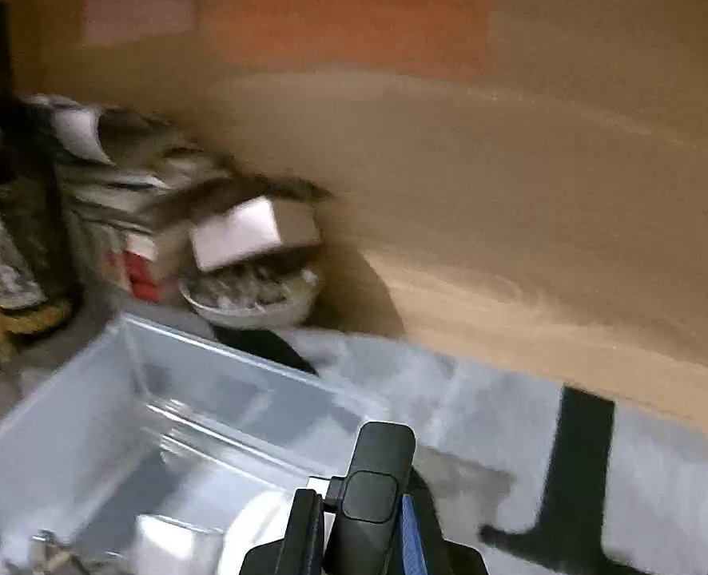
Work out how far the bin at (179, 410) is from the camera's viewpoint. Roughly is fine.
Roughly 28 cm from the viewpoint.
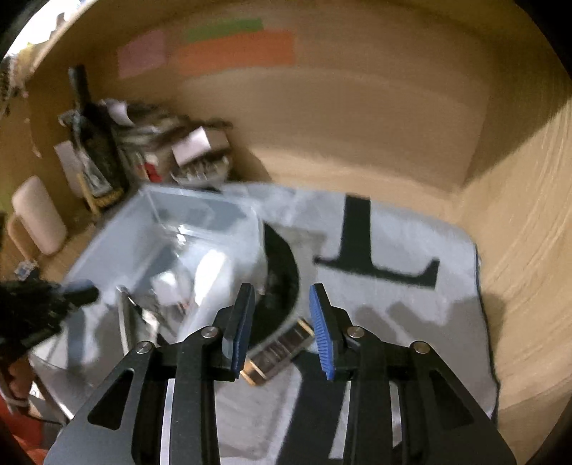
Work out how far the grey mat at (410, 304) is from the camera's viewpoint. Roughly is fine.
Roughly 21 cm from the viewpoint.
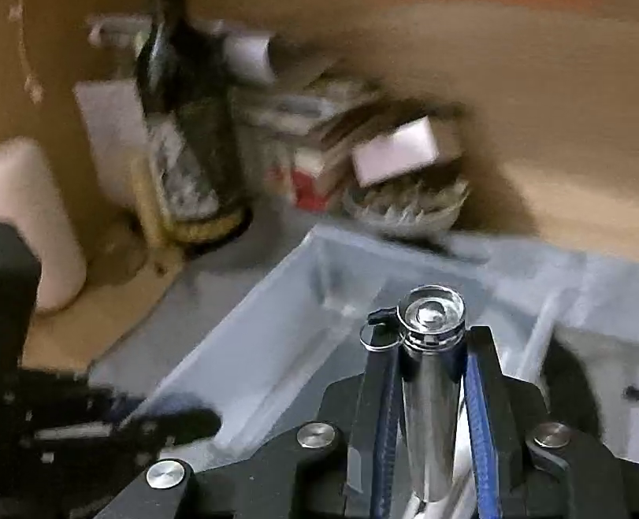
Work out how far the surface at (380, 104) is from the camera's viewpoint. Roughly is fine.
Roughly 43 cm from the viewpoint.
